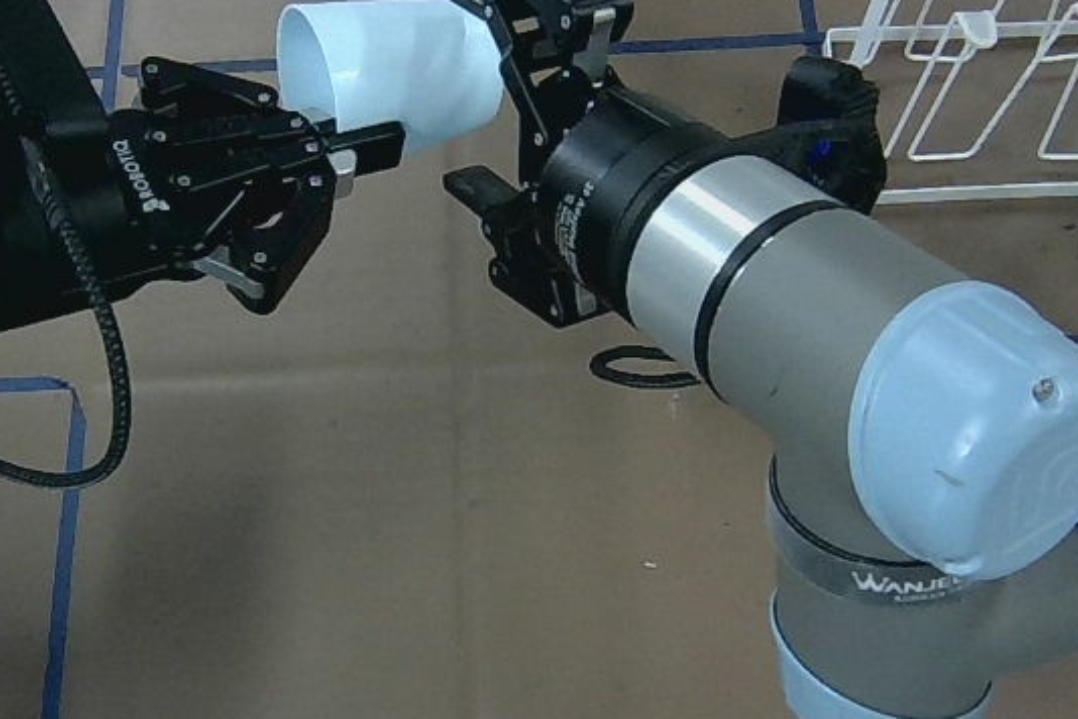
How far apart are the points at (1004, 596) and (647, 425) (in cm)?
40.6
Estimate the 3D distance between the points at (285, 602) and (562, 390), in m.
0.212
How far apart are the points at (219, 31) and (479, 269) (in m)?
0.266
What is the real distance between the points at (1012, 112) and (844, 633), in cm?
57.7
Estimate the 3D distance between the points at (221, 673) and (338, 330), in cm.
22.8
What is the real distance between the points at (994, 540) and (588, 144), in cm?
19.9
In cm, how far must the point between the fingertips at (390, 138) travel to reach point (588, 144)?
12.2
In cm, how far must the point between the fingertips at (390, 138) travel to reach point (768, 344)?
23.0
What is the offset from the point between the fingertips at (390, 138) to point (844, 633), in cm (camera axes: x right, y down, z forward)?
15.5, 18.8, -13.5
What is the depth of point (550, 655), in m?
0.807
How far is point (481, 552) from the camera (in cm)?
83.4
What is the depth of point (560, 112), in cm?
54.4
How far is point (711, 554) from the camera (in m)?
0.823
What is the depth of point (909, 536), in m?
0.403
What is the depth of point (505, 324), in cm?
89.9
